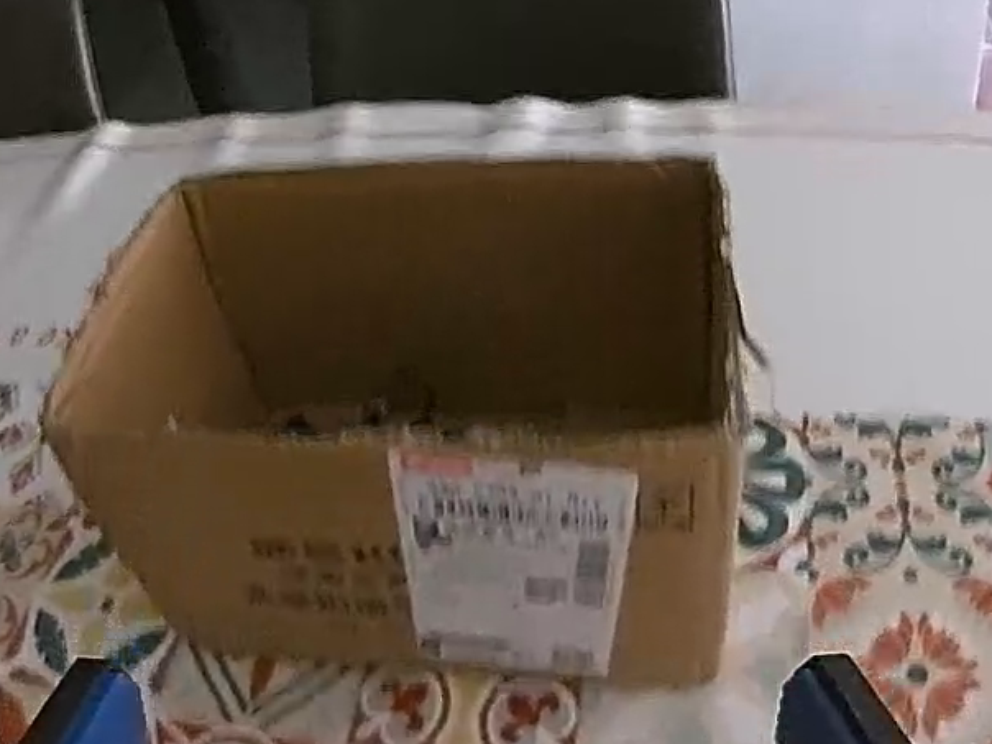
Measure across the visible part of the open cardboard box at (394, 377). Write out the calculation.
Physical span ≈ 19.7 cm
Endpoints: (394, 165), (394, 659)
Apparent span = 659 − 165 = 494 px
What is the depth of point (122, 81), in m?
1.945
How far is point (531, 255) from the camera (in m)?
0.413
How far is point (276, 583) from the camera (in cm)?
36.7
